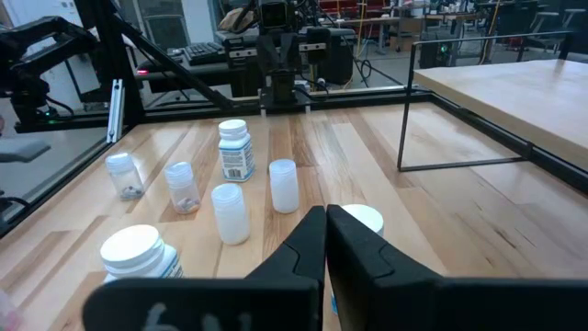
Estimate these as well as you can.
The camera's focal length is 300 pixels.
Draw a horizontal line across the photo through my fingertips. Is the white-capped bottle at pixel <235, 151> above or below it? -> In the photo, the white-capped bottle at pixel <235, 151> is above the fingertips.
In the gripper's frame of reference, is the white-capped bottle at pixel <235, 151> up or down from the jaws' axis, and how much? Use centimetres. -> It's 7.1 cm down.
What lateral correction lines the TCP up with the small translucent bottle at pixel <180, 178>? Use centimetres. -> 15.2 cm to the left, more or less.
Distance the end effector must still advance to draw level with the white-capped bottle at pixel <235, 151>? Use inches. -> 12.1 in or so.
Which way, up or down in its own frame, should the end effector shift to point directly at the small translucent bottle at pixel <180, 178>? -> It's down in the gripper's frame.
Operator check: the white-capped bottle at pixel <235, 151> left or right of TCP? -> Left, that's it.
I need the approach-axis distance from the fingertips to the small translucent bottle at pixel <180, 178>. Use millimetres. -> Around 235 mm forward.
